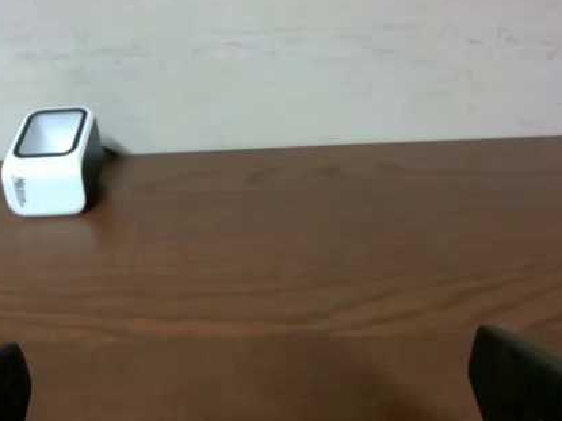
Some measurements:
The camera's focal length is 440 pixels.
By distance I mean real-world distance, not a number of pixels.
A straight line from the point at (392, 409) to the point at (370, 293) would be 99 mm long.
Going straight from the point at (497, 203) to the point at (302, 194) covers 190 mm.
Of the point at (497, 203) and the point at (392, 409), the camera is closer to the point at (392, 409).
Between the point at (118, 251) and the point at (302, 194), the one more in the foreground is the point at (118, 251).
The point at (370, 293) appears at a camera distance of 340 mm.
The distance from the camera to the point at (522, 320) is 315 mm.
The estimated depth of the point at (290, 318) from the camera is 317 mm.
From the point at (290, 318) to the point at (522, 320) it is 158 mm.
